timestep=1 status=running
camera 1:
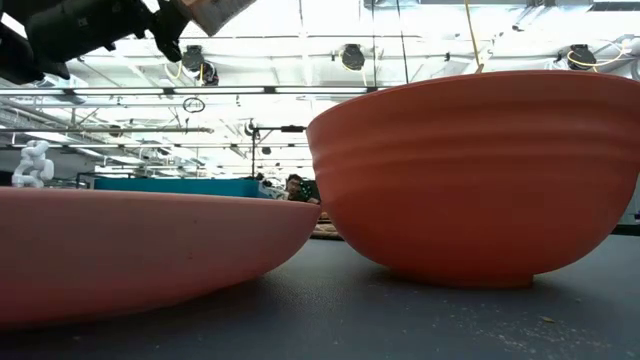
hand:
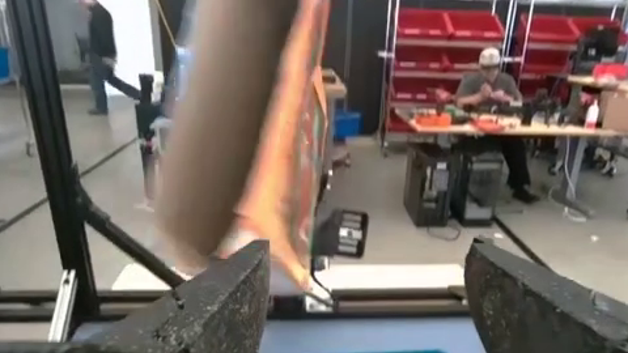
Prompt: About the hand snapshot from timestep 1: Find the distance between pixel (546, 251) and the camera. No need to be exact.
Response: 2.7 metres

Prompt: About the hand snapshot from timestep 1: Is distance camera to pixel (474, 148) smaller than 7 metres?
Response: yes

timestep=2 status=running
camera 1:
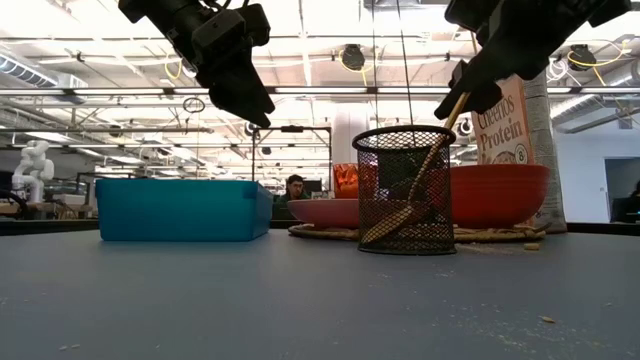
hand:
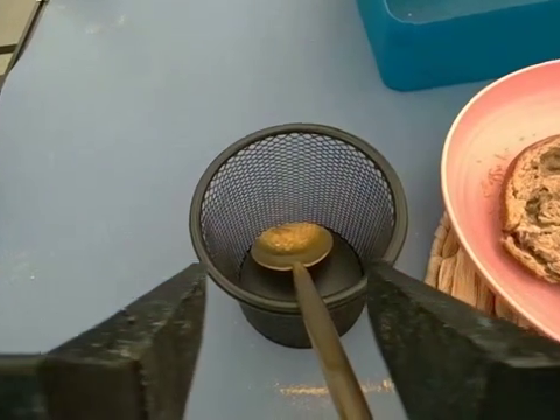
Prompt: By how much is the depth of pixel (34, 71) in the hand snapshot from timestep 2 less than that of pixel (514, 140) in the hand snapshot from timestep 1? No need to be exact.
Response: 3.0 metres

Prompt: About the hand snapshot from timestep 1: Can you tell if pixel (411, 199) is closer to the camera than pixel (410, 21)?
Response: yes

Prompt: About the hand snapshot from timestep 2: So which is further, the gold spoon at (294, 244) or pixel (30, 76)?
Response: pixel (30, 76)

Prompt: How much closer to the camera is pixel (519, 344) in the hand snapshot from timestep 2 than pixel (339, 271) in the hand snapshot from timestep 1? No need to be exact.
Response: 0.8 metres

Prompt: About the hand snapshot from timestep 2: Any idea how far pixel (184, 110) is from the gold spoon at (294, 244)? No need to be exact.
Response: 0.2 metres

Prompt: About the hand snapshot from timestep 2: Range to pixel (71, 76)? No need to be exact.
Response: 0.4 metres

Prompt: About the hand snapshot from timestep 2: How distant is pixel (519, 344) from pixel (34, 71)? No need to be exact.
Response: 0.5 metres

